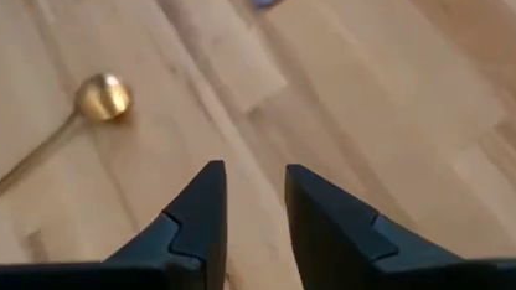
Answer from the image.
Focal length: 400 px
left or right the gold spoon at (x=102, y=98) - left
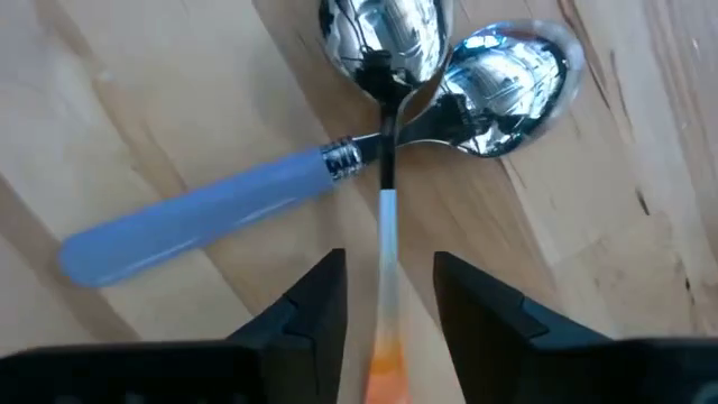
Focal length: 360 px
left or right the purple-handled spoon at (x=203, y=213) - left
